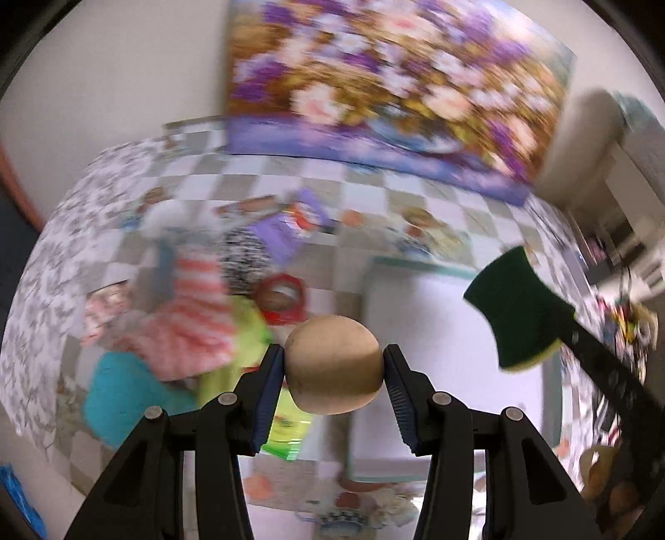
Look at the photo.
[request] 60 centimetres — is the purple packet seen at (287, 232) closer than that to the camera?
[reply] yes
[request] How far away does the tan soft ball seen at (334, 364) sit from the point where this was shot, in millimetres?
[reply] The distance from the camera to the tan soft ball seen at (334, 364) is 108 millimetres.
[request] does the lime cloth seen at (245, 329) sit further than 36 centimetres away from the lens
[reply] no
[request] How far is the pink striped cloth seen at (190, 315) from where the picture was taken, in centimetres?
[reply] The camera sees the pink striped cloth seen at (190, 315) at a depth of 19.7 centimetres.
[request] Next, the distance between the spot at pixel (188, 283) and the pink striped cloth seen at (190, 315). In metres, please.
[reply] The real-world distance between the spot at pixel (188, 283) and the pink striped cloth seen at (190, 315) is approximately 0.033 metres.
